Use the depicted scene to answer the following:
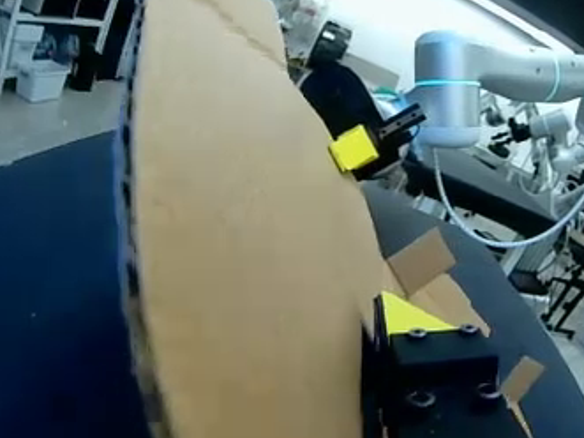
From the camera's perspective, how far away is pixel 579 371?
159.6 cm

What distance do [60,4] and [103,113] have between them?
3.239ft

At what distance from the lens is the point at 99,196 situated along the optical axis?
0.358 m

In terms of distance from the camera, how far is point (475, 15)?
3950mm

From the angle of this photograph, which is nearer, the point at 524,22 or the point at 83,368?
the point at 83,368

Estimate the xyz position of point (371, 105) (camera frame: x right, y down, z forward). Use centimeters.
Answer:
(7.2, -10.4, 32.5)

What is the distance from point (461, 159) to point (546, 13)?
3528 mm

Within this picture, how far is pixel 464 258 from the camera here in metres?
0.578

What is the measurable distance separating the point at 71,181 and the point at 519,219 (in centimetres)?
147.8

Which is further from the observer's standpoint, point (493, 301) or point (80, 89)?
point (80, 89)

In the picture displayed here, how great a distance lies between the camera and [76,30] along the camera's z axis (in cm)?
258.7

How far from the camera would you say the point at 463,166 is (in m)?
1.594

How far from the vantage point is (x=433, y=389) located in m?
0.073

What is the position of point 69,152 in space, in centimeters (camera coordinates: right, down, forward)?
(-28.3, -6.8, 40.4)

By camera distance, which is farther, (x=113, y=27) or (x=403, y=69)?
(x=403, y=69)

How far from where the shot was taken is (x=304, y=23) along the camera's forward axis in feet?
14.279

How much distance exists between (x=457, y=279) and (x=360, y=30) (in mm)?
4563
